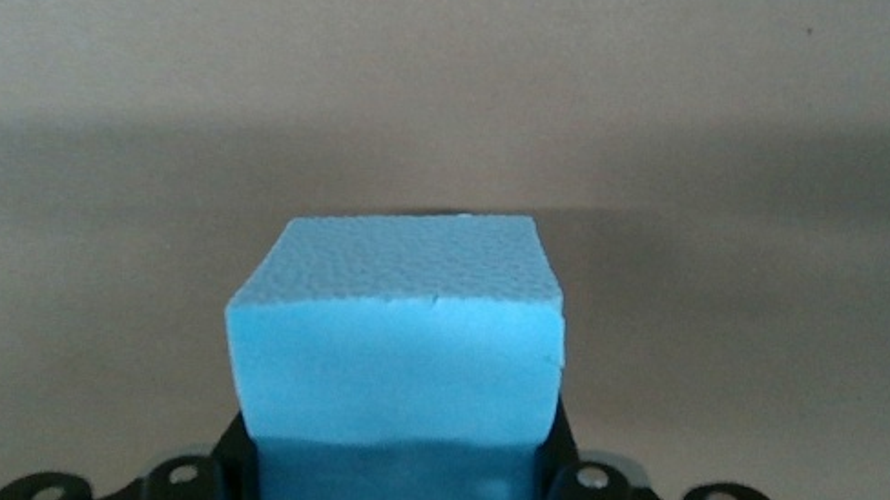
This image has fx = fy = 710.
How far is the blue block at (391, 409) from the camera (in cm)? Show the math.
Actual span: about 5.4 cm
Edges: (243, 409), (555, 409)
Span in pixels = 555 - 243 = 312 px
Depth = focal length * actual span / span in pixels = 710 * 5.4 / 312 = 12.3 cm
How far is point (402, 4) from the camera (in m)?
0.207
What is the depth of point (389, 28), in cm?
20.8
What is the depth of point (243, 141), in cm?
21.2
